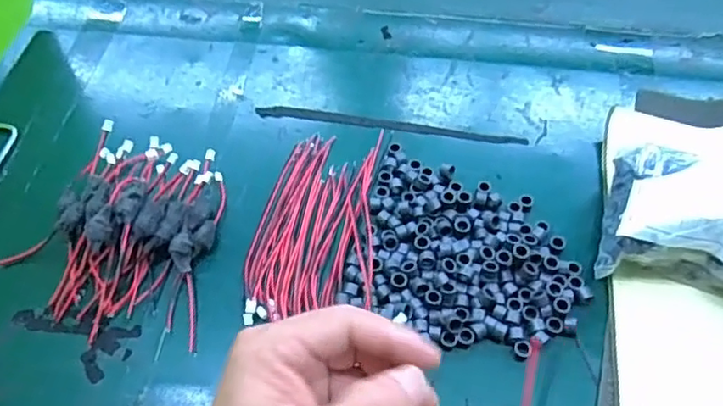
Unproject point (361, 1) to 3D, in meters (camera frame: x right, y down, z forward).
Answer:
(0.000, -0.175, 0.533)

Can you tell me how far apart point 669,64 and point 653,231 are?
0.653 ft

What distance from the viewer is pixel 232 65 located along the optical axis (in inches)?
19.22

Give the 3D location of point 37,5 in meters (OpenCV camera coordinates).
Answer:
(-0.268, -0.164, 0.510)

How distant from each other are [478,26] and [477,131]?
0.372 ft

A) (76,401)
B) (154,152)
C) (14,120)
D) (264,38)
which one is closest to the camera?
(76,401)

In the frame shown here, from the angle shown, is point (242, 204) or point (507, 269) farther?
point (242, 204)

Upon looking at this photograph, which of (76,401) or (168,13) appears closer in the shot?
(76,401)

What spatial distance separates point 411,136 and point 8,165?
0.287m

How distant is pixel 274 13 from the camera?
1.707 ft

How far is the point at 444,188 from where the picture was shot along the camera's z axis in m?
0.412

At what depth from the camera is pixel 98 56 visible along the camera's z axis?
496 mm

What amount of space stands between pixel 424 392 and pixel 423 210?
175 millimetres

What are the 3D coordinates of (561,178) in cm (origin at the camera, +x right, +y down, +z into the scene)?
(14.0, -1.7, 42.9)

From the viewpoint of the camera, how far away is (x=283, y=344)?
0.796 feet

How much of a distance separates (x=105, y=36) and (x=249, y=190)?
0.678ft

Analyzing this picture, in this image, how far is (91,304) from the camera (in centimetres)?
37.4

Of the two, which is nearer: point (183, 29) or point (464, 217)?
point (464, 217)

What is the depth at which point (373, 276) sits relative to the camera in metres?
0.374

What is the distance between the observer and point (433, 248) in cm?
38.2

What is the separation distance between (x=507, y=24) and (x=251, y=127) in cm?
23.5

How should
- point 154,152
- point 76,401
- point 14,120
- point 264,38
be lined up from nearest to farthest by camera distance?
point 76,401
point 154,152
point 14,120
point 264,38

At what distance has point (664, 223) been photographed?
351 millimetres
